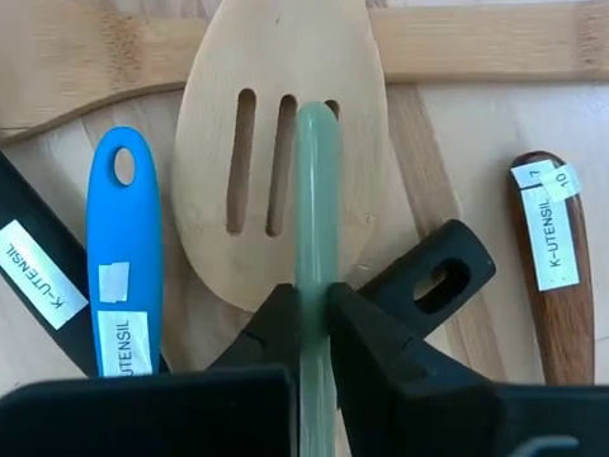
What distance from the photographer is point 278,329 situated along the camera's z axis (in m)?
0.08

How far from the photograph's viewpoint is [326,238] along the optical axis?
0.10 metres

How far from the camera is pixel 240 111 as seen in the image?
10.7 centimetres

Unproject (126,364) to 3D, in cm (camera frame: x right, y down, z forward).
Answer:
(-4.3, 3.3, 9.6)

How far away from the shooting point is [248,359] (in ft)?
0.21

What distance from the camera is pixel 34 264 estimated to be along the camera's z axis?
100 millimetres

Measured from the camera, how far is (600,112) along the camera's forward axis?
0.432 feet

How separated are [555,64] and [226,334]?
12.7 centimetres

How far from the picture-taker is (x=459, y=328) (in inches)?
5.26

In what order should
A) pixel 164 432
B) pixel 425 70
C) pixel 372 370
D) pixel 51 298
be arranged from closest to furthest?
pixel 164 432
pixel 372 370
pixel 51 298
pixel 425 70

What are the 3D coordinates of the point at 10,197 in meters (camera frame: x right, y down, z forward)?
(-0.075, -0.008, 0.101)

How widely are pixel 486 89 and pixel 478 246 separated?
4.8cm

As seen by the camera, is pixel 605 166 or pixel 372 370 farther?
pixel 605 166

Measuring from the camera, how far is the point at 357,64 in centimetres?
11.1

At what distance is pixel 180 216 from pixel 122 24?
0.06 metres

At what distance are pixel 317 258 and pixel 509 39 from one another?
86 mm

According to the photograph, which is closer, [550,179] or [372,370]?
[372,370]
